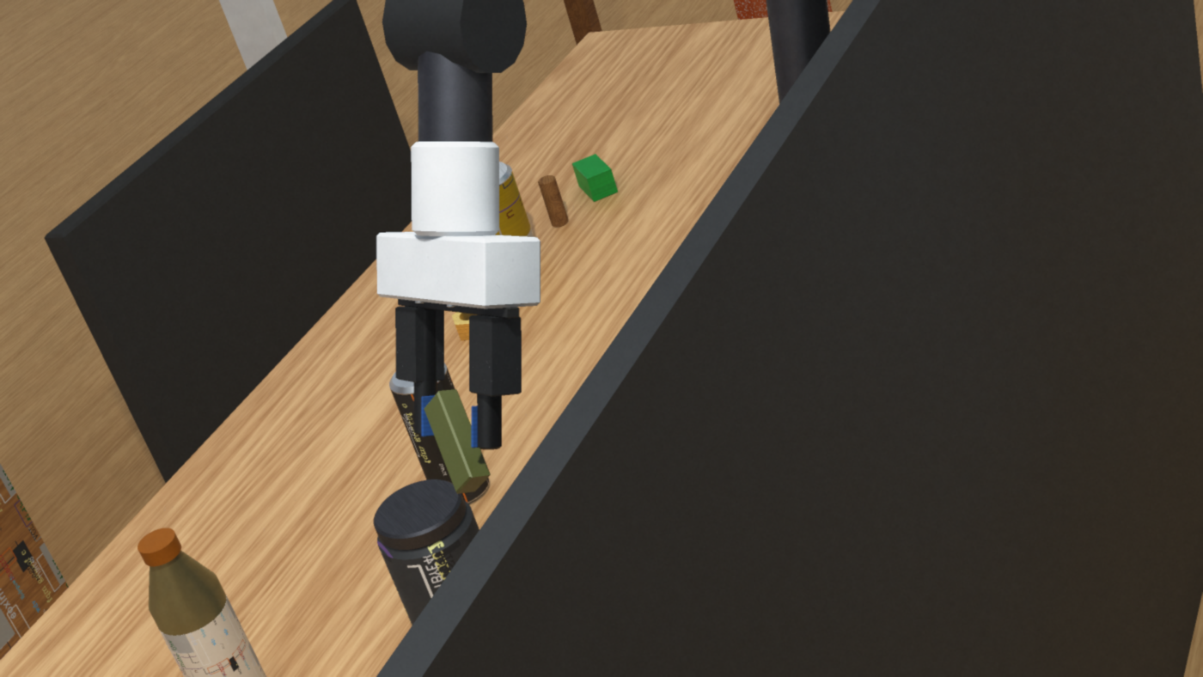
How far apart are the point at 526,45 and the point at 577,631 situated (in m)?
3.876

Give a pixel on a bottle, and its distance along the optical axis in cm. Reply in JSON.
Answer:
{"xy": [194, 612], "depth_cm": 131.1}

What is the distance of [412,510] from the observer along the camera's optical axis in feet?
4.318

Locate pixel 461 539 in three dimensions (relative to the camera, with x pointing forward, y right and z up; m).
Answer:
(1.307, -0.106, -0.153)

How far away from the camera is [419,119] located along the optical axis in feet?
3.317

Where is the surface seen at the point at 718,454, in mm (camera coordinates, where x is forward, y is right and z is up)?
(901, 62, -61)

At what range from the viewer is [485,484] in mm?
1555

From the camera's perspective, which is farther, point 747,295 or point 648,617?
point 747,295

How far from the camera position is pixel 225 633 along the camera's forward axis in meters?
1.335

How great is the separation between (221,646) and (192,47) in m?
4.239

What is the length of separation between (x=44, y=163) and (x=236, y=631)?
3717 millimetres

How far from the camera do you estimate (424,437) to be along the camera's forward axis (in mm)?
1509

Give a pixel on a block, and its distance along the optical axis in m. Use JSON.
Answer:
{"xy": [456, 442], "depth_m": 1.026}

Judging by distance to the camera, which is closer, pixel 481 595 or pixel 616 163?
pixel 481 595

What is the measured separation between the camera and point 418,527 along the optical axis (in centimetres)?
129.5

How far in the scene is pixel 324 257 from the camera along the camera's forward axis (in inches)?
121.50

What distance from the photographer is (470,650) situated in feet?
2.277

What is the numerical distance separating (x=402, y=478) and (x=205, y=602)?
330 millimetres

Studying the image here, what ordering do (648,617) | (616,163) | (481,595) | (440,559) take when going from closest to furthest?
(481,595)
(648,617)
(440,559)
(616,163)
